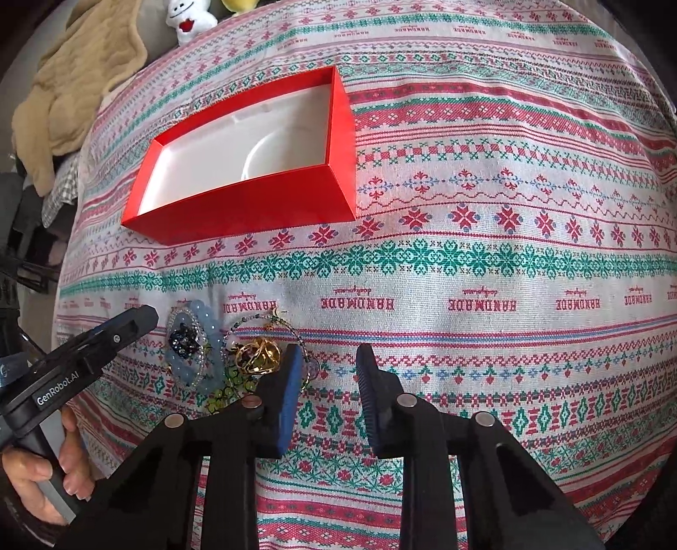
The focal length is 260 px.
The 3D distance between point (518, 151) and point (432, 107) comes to 7 centimetres.
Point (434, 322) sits 13 centimetres from the camera.
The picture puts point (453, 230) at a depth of 13 centimetres.
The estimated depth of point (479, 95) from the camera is 14 centimetres.
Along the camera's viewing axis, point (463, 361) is 13 centimetres out.
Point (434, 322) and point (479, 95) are 18 centimetres apart.
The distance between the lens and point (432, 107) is 16 centimetres.
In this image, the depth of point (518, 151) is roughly 13 centimetres.
